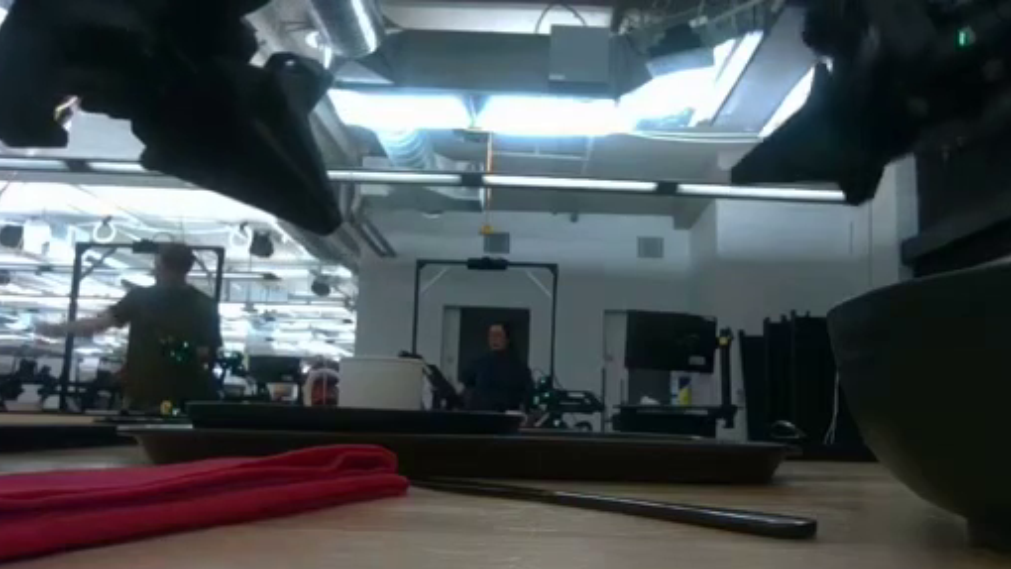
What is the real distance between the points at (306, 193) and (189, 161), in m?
0.050
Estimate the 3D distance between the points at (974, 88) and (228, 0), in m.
0.386
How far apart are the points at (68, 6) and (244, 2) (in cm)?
10.6
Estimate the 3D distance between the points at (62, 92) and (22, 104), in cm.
1.2
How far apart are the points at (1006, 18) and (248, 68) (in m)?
0.386
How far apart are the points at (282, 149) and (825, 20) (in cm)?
33.3
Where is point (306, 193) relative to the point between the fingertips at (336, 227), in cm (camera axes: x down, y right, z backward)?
-1.3, -1.0, 1.2
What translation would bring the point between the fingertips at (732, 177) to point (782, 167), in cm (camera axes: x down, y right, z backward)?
0.0, 2.4, 2.1
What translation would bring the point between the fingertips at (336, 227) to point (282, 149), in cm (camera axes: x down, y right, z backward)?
-3.1, -1.8, 1.7
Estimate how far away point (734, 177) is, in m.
0.407
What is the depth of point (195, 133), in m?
0.276
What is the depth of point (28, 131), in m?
0.215
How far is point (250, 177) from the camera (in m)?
0.289
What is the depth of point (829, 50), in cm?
42.2
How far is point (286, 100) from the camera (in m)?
0.304
